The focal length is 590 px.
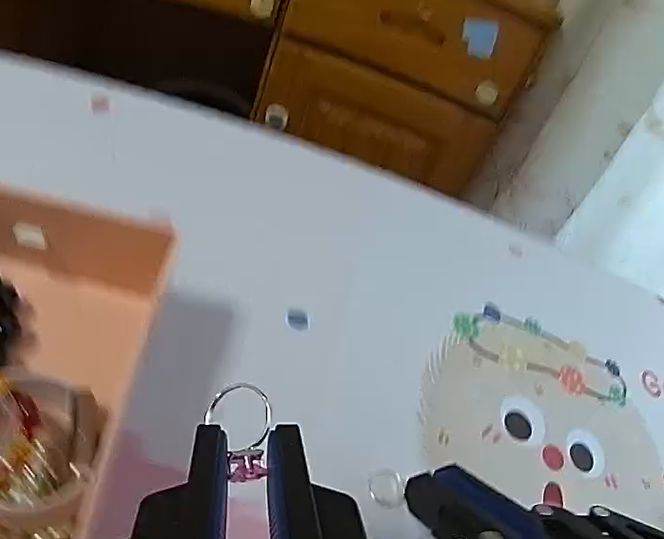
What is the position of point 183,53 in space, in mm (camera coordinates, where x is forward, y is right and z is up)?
(880, -230, 351)

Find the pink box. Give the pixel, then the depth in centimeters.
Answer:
(135, 336), 24.7 centimeters

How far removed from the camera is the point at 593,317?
0.376 metres

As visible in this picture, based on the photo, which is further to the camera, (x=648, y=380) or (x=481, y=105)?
(x=481, y=105)

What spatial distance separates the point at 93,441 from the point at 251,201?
7.19 inches

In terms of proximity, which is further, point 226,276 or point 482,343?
point 482,343

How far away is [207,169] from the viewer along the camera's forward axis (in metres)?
0.342

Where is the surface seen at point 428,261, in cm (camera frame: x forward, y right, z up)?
(35.2, 5.8, 0.5)

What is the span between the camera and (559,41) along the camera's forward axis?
703mm

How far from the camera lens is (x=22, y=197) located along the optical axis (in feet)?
0.727

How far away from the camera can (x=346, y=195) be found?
1.208 ft

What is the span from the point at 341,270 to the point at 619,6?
499 mm

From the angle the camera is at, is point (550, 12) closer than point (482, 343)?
No

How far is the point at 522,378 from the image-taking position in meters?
0.315

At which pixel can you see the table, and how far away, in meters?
(335, 240), 0.336 meters

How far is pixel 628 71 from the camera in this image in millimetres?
500

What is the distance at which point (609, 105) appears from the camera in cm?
52.9

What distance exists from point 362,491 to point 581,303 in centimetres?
22.8

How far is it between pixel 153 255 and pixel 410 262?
0.161 m
